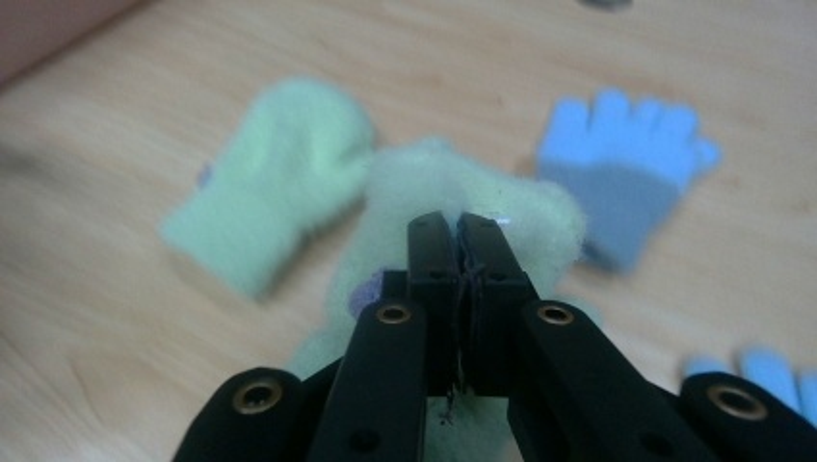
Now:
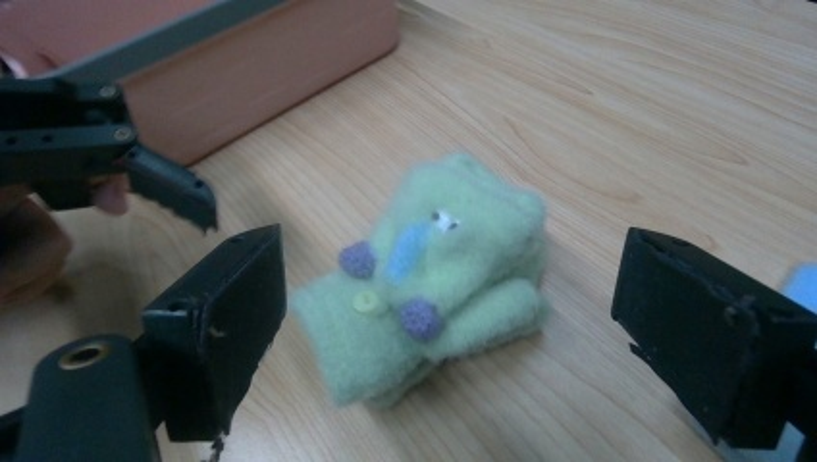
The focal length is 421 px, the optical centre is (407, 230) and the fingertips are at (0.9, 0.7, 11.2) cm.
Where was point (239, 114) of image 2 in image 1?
out of view
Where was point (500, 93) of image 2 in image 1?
[300, 15]
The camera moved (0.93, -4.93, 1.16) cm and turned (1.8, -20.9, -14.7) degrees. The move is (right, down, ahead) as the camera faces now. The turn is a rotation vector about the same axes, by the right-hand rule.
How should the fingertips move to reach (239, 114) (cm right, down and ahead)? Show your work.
In image 1: out of view, so can't triangulate
Estimated depth ≈ 28.6 cm
Right of the camera = (x - centre x) * depth / focal length = (239 - 407) * 28.6 / 421 = -11.4 cm
Down from the camera = (y - centre y) * depth / focal length = (114 - 230) * 28.6 / 421 = -7.9 cm
Offset = (right, down, depth) - fingertips = (-11.4, -7.9, 28.6) - (0.9, 0.7, 11.2) = (-12.3, -8.6, 17.4) cm
If I closed now, would that point be between the fingertips? no
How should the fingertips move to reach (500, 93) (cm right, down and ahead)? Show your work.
In image 1: (300, 15)
Lens distortion: small
With the camera's turn undone = (300, 15) rotated by (-1.8, 20.9, 14.7) degrees = (510, 32)
Disparity in y = 32 - 93 = -61 px
Pixels from centre = 32 - 230 = -198 px
Depth = (focal length * move down - pixels from centre * move ahead) / disparity = (421 * (-4.93) - (-198) * 1.16) / (-61) = (-2075.53 - (-229.68)) / (-61) = -1845.85 / (-61) = 30.3 cm
Right of the camera = (x - centre x) * depth / focal length = (500 - 407) * 30.3 / 421 = 6.7 cm
Down from the camera = (y - centre y) * depth / focal length = (93 - 230) * 30.3 / 421 = -9.9 cm
Offset = (right, down, depth) - fingertips = (6.7, -9.9, 30.3) - (0.9, 0.7, 11.2) = (5.8, -10.6, 19.1) cm
If I closed now, would that point be between the fingertips? no
